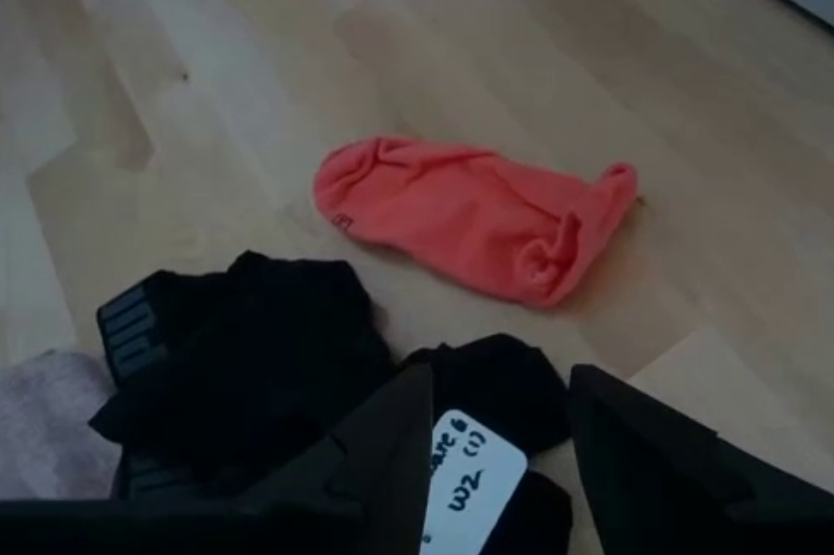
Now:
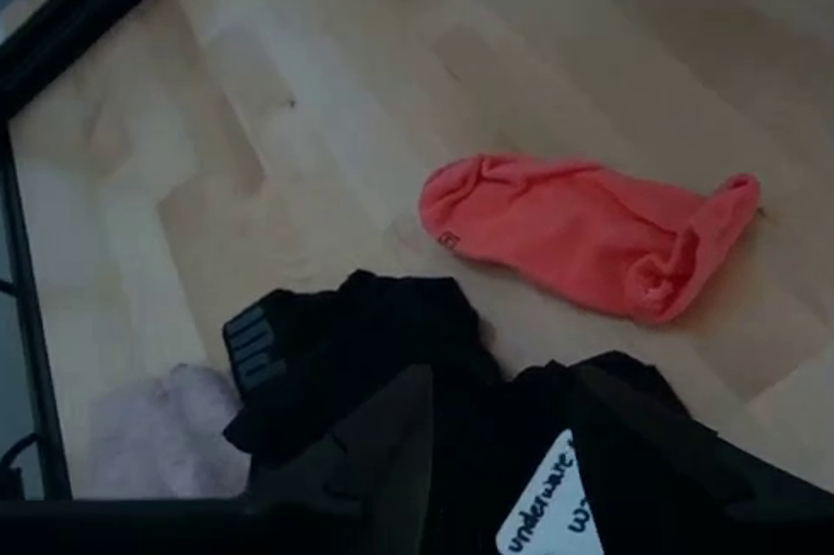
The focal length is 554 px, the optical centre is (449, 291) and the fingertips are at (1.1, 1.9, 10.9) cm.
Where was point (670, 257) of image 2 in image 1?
[555, 242]
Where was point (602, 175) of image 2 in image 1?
[495, 161]
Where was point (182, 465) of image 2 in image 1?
[42, 459]
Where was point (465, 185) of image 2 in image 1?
[362, 167]
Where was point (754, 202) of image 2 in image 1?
[633, 190]
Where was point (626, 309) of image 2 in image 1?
[514, 293]
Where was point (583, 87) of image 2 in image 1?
[481, 76]
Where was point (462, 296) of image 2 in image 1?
[355, 279]
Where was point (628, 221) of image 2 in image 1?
[518, 206]
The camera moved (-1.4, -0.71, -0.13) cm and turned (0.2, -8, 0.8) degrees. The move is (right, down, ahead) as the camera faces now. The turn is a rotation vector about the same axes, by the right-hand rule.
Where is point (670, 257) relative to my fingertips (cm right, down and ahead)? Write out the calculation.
Same point in image 1: (555, 242)
Lens distortion: small
Corrected for the turn = (555, 242) rotated by (-0.2, 8, -0.8) degrees = (637, 240)
Parallax in x = 637 − 670 = -33 px
Pixels from centre = 637 − 449 = 188 px
Depth = (focal length × move right − pixels from centre × move ahead) ÷ parallax = (554 × (-1.4) − 188 × (-0.13)) ÷ (-33) = (-775.6 − (-24.44)) ÷ (-33) = -751.16 ÷ (-33) = 22.8 cm
Right of the camera = (x − centre x) × depth ÷ focal length = (670 − 449) × 22.8 ÷ 554 = 9.1 cm
Down from the camera = (y − centre y) × depth ÷ focal length = (257 − 291) × 22.8 ÷ 554 = -1.4 cm
Offset = (right, down, depth) − fingertips = (9.1, -1.4, 22.8) − (1.1, 1.9, 10.9) = (8.0, -3.3, 11.9) cm
Between the fingers? no
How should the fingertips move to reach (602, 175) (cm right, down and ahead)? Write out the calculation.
Same point in image 1: (495, 161)
Lens distortion: small
Corrected for the turn = (495, 161) rotated by (-0.2, 8, -0.8) degrees = (572, 159)
Parallax in x = 572 − 602 = -30 px
Pixels from centre = 572 − 449 = 123 px
Depth = (focal length × move right − pixels from centre × move ahead) ÷ parallax = (554 × (-1.4) − 123 × (-0.13)) ÷ (-30) = (-775.6 − (-15.99)) ÷ (-30) = -759.61 ÷ (-30) = 25.3 cm
Right of the camera = (x − centre x) × depth ÷ focal length = (602 − 449) × 25.3 ÷ 554 = 7.0 cm
Down from the camera = (y − centre y) × depth ÷ focal length = (175 − 291) × 25.3 ÷ 554 = -5.3 cm
Offset = (right, down, depth) − fingertips = (7.0, -5.3, 25.3) − (1.1, 1.9, 10.9) = (5.9, -7.2, 14.4) cm
Between the fingers? no
